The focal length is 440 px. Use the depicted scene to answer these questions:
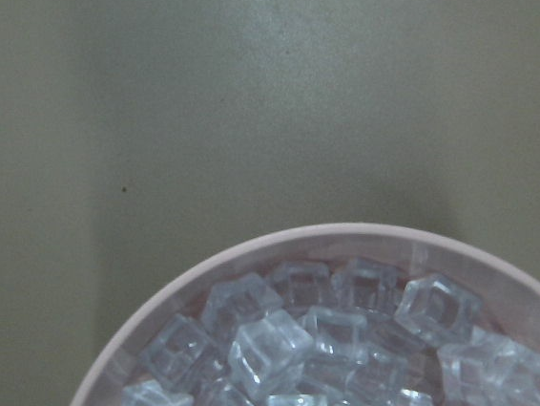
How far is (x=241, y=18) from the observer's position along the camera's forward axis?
0.254 meters

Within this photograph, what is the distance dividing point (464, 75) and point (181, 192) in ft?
0.557

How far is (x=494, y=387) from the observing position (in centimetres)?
17.0

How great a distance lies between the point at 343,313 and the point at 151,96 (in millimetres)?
161

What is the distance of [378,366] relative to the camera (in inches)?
7.38

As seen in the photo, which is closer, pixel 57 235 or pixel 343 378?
pixel 343 378

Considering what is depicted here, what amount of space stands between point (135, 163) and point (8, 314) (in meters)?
0.110

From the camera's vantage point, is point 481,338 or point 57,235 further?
point 57,235

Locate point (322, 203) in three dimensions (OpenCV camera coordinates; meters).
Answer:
(0.029, 0.000, 0.244)

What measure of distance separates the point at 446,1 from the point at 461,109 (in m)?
0.063

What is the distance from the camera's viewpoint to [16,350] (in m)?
0.239

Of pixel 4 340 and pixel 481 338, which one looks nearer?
pixel 481 338

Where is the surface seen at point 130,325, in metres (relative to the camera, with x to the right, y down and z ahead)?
(-0.046, 0.041, 0.145)

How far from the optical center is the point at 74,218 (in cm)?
24.6

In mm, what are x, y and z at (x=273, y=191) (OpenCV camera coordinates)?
(2, -6, 245)

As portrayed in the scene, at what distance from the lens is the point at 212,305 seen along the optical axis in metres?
0.170

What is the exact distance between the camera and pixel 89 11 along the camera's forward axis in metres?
0.258

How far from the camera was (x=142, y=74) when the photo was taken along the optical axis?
0.830 feet

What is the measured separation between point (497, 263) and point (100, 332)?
19.8 cm

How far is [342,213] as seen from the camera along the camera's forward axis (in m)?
0.244

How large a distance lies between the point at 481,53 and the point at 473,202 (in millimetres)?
83
